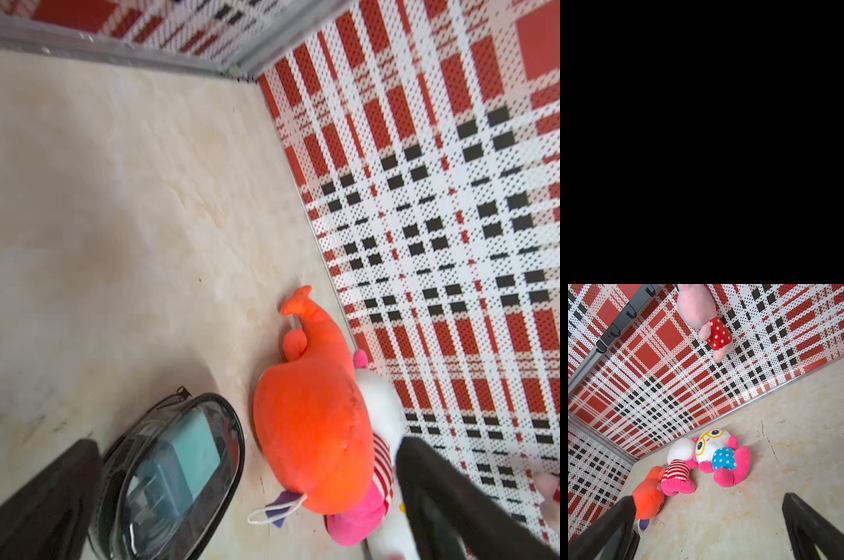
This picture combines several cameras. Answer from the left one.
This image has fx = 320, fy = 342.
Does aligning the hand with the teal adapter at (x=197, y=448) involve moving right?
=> No.
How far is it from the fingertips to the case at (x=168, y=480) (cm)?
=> 11.4 cm.
